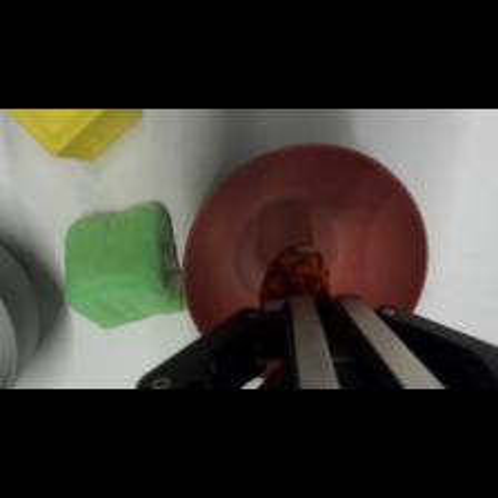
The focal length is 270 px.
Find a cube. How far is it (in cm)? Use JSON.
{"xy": [121, 267], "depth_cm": 19.1}
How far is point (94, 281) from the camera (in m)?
0.190
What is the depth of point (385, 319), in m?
0.104
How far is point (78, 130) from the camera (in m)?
0.162
